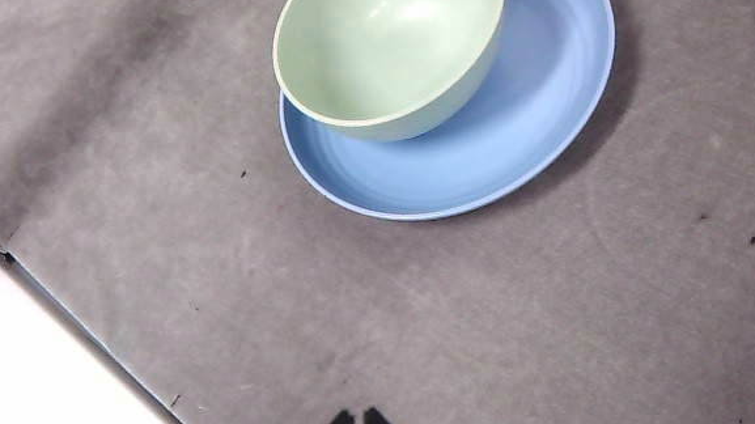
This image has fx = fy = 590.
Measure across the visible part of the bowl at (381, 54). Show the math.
Actual size: about 13.0 cm
Edge pixels: (274, 58), (493, 58)
Size in pixels = 493 - 274 = 219 px
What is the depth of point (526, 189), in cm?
33.2
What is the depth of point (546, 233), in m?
0.320
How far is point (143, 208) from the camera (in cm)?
43.2
